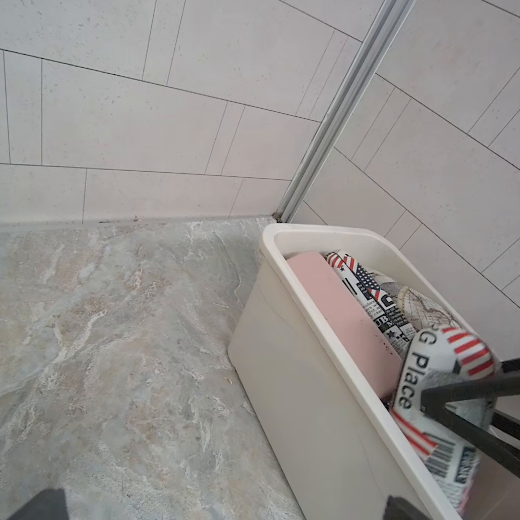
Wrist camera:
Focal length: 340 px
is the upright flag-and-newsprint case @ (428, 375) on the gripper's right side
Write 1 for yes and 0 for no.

1

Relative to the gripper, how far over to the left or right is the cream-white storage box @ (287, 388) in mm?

61 mm to the right

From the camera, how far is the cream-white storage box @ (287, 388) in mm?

358 mm

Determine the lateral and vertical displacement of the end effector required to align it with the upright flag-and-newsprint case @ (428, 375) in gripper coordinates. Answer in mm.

150 mm to the right; 73 mm down

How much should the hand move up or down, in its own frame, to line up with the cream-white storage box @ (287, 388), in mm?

146 mm down

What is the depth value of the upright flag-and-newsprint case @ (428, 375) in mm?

257 mm

